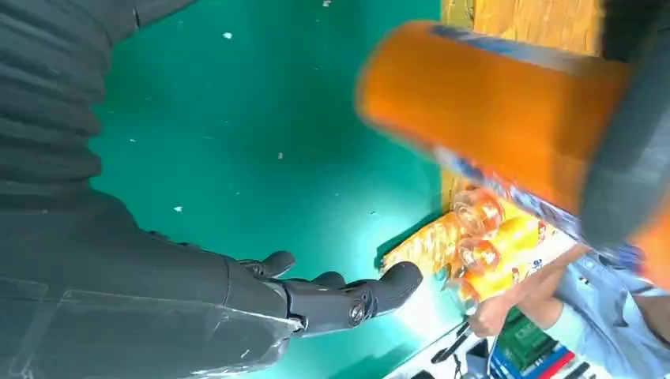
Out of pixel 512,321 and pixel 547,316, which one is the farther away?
pixel 512,321
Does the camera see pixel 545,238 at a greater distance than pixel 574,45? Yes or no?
yes
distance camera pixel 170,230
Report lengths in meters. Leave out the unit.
0.26
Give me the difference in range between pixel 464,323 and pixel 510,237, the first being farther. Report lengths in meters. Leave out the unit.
0.35
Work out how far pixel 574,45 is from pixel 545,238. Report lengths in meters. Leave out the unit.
0.26
